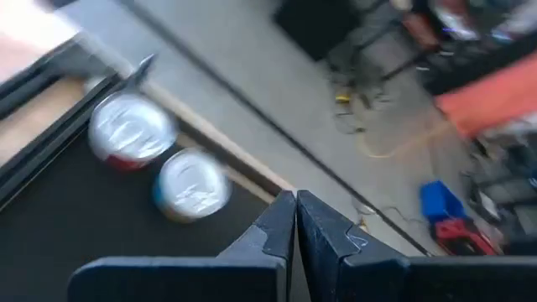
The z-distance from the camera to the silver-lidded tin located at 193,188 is 0.333 meters.
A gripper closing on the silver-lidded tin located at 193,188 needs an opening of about 0.092 meters.
